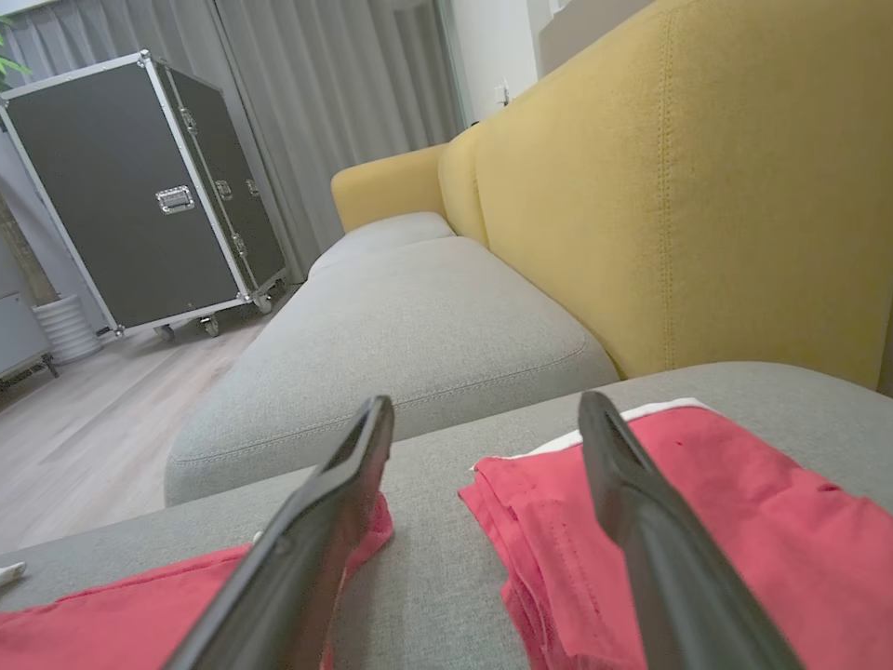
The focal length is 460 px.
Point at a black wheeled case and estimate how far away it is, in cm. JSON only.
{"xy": [135, 186], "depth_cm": 207.6}
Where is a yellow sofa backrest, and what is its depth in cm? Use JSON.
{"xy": [674, 186], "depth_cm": 42.9}
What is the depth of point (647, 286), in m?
0.491
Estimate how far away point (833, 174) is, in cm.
42.4
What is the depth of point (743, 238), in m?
0.438
